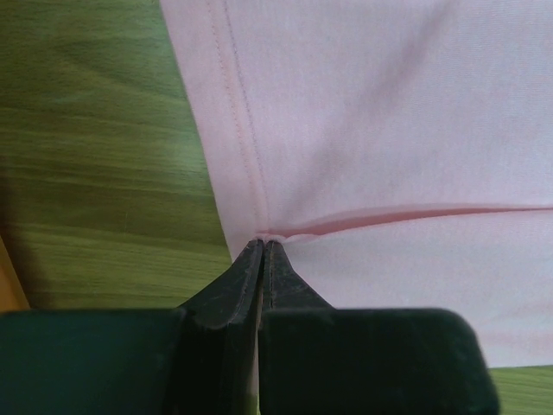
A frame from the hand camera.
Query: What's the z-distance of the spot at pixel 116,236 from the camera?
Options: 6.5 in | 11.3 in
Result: 6.5 in
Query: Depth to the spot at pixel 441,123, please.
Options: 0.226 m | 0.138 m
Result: 0.138 m
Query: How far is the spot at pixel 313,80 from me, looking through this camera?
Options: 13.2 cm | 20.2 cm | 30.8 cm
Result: 13.2 cm
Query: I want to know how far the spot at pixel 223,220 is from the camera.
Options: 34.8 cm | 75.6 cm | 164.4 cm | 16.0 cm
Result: 16.0 cm
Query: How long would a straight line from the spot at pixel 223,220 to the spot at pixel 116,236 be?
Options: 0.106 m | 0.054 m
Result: 0.054 m
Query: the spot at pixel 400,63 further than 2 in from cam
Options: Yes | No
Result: Yes
